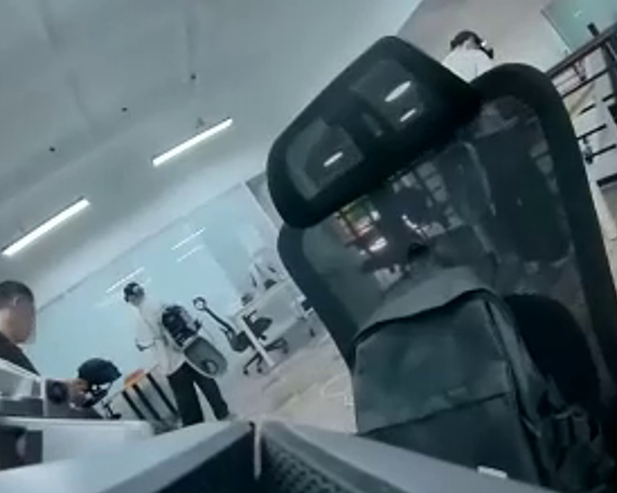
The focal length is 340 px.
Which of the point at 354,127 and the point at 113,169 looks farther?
the point at 113,169

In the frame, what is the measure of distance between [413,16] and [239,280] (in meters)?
3.76

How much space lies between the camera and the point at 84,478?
0.178ft

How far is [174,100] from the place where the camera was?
4260mm

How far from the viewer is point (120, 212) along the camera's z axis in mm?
4399

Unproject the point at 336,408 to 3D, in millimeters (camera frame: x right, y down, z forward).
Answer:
(203, 1077, 2139)

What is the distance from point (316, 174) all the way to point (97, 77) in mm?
3716

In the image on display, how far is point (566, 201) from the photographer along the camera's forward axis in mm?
388

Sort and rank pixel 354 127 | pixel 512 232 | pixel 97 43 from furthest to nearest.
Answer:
1. pixel 97 43
2. pixel 354 127
3. pixel 512 232

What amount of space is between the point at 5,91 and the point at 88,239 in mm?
2469

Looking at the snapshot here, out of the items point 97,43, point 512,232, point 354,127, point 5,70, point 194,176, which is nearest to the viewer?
point 512,232

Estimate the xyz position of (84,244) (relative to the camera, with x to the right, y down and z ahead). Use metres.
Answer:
(-3.200, -0.058, 4.270)

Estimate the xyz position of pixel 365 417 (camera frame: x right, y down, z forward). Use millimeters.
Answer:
(74, 209, 390)

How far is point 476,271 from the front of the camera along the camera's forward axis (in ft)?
1.59

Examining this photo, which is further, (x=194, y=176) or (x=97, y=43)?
(x=194, y=176)

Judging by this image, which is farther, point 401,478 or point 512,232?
point 512,232

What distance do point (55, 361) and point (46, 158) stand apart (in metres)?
2.70

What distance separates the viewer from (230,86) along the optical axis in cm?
440.1

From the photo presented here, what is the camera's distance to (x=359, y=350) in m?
0.43

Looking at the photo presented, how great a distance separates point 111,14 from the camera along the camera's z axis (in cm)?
245.7

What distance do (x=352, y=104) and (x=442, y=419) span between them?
1.478 feet

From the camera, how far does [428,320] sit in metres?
0.37

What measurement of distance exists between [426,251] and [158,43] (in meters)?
3.88
